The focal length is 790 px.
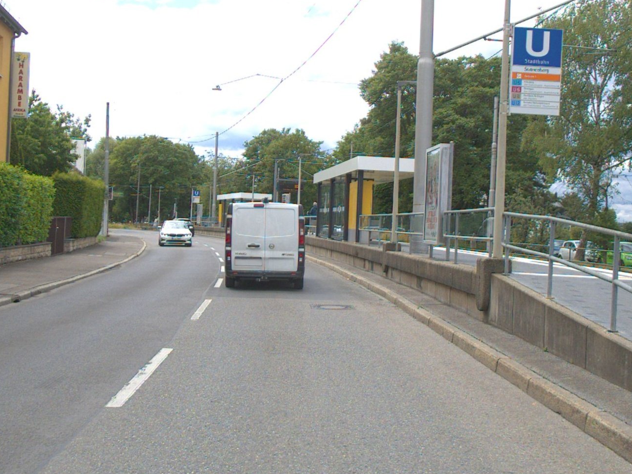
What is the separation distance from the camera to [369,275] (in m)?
21.3

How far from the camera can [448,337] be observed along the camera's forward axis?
11.0 meters

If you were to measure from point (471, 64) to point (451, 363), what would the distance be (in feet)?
202

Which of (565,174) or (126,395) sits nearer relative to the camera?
(126,395)

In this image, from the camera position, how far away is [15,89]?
1209 inches

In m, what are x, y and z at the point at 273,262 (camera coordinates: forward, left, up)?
(17.50, 0.93, -0.53)

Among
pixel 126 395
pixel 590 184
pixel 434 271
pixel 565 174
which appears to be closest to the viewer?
pixel 126 395

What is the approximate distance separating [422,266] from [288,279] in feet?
10.4

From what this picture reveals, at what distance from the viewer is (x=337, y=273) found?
24.7 meters

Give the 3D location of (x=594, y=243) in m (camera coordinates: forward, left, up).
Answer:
(37.81, -13.04, -0.30)

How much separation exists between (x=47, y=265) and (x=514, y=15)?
53.3ft

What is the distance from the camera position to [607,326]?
305 inches

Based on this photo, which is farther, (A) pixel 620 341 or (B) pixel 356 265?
(B) pixel 356 265

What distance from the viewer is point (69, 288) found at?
17.6 meters

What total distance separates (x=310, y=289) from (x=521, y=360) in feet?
33.3

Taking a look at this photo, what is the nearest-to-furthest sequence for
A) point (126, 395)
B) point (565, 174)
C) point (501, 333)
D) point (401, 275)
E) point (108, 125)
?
point (126, 395) < point (501, 333) < point (401, 275) < point (565, 174) < point (108, 125)

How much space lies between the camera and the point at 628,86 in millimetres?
40361

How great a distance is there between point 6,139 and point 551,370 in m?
27.0

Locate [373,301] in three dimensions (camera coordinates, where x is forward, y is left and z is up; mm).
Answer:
(15790, -1136, -1222)

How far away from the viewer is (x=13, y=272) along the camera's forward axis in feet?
64.2

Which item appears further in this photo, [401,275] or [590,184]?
[590,184]

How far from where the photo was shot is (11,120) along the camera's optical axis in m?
30.6

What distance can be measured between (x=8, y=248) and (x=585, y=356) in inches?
707
